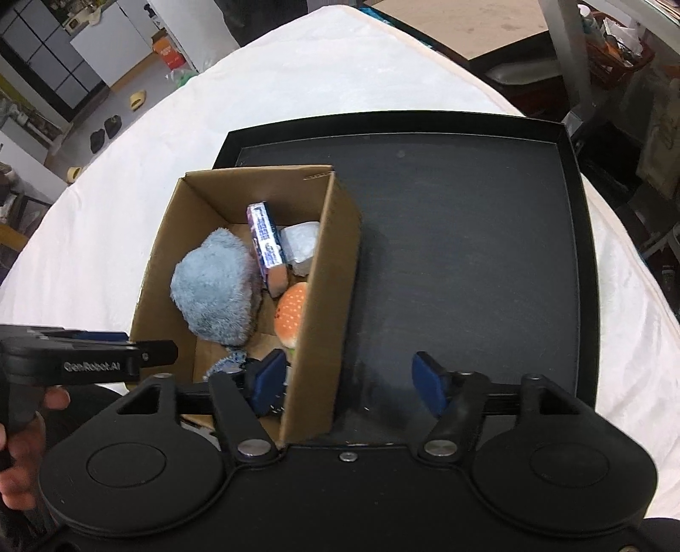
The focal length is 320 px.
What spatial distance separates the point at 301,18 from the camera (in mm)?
502

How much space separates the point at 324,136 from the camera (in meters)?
0.349

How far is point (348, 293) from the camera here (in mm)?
257

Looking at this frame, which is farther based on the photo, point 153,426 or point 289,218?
point 289,218

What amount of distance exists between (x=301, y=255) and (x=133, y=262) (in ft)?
0.962

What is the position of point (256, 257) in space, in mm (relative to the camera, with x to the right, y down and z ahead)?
(-84, -20, 282)

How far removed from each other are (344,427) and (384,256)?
6.23 inches

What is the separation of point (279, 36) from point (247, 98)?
0.205 meters

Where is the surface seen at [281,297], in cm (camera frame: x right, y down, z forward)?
(-5.9, 1.6, 27.3)

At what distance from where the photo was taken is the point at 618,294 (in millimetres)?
222

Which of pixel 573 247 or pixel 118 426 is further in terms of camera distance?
pixel 573 247

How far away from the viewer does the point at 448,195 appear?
29.4 centimetres

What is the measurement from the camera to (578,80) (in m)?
0.330

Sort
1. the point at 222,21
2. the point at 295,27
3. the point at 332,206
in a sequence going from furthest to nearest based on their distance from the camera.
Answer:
1. the point at 222,21
2. the point at 295,27
3. the point at 332,206

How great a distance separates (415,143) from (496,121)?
94 mm

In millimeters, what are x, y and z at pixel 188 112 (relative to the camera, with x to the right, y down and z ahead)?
(-296, -310, 475)

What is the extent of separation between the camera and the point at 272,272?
25.1cm

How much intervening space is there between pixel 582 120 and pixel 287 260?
637mm

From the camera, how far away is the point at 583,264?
234mm

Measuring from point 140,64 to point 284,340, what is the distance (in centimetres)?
275.5

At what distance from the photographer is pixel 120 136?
532 mm

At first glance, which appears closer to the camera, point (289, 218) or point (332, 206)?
point (332, 206)

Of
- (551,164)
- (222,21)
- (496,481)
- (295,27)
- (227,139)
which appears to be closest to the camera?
(496,481)
